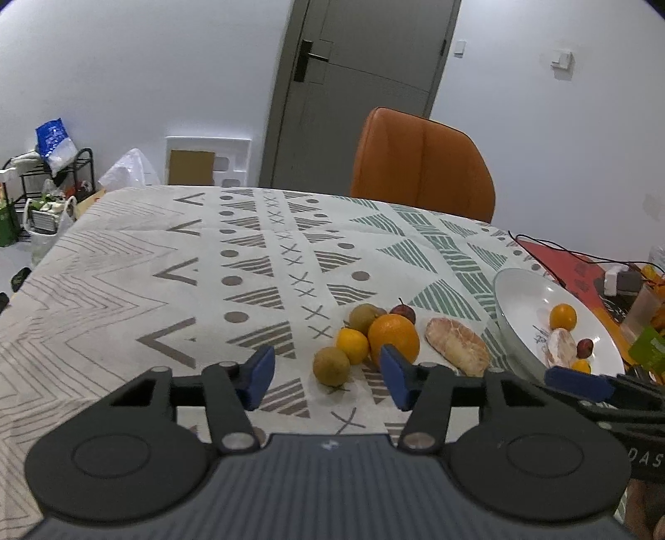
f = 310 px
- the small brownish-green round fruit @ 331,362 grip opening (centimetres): 2.4
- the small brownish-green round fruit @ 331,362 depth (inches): 7.8
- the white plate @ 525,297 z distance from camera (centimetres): 33.4
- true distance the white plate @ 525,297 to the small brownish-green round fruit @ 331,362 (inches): 11.1
